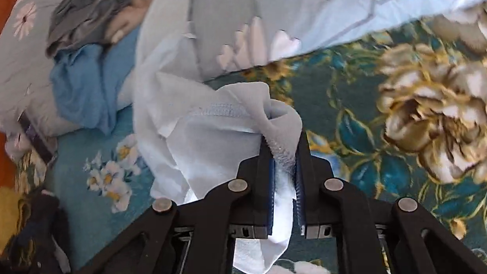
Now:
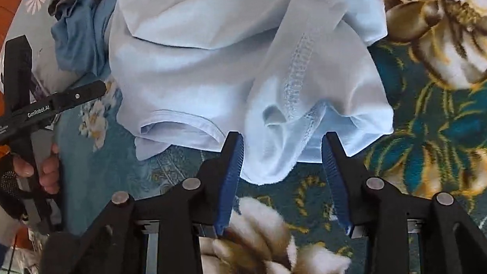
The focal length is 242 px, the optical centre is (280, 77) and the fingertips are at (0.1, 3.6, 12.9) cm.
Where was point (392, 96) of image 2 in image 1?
[404, 190]
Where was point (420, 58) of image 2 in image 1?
[423, 164]
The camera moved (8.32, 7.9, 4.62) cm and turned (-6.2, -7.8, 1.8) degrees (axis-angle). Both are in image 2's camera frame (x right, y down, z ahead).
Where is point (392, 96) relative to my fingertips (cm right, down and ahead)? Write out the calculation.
In image 1: (404, 190)
Lens distortion: too large to triangulate
Depth ≈ 15.4 cm
Right of the camera ≈ 7.7 cm
Down from the camera ≈ 1.3 cm
Offset = (right, down, depth) − fingertips = (7.7, 1.3, 15.4) − (0.1, 3.6, 12.9) = (7.6, -2.3, 2.5) cm
Between the fingers? no
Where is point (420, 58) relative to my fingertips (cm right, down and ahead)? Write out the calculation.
In image 1: (423, 164)
Lens distortion: too large to triangulate
Depth ≈ 15.3 cm
Right of the camera ≈ 10.0 cm
Down from the camera ≈ -1.3 cm
Offset = (right, down, depth) − fingertips = (10.0, -1.3, 15.3) − (0.1, 3.6, 12.9) = (9.9, -4.9, 2.4) cm
Between the fingers? no
